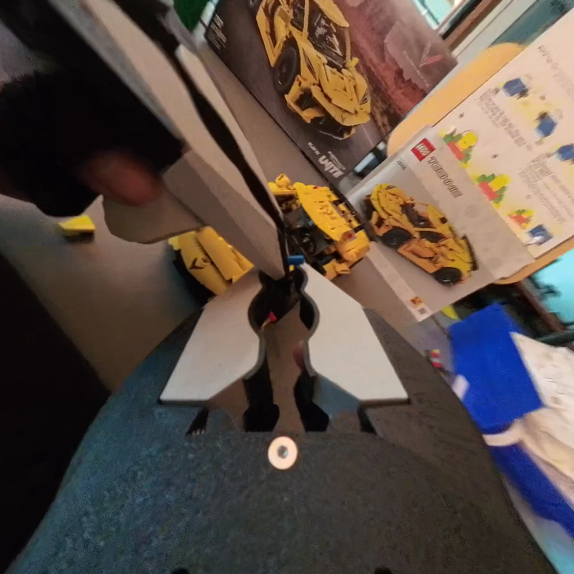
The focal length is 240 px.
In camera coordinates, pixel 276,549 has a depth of 1.5 inches.
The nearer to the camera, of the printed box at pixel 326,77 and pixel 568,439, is pixel 568,439.
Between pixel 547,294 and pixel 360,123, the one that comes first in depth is pixel 360,123.
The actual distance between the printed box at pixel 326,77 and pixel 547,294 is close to 141.9 inches.
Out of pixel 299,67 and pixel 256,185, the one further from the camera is pixel 299,67.
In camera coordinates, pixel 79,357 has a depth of 4.6 inches.
